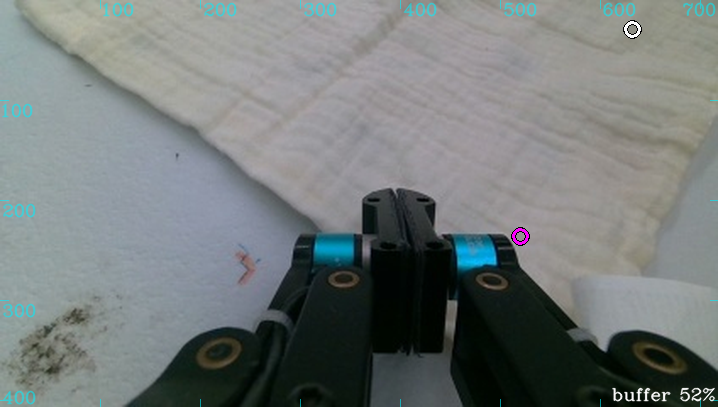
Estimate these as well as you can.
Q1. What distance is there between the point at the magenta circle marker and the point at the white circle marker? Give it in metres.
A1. around 0.152 m

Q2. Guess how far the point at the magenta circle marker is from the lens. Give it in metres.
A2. around 0.128 m

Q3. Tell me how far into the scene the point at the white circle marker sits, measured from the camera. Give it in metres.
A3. around 0.194 m

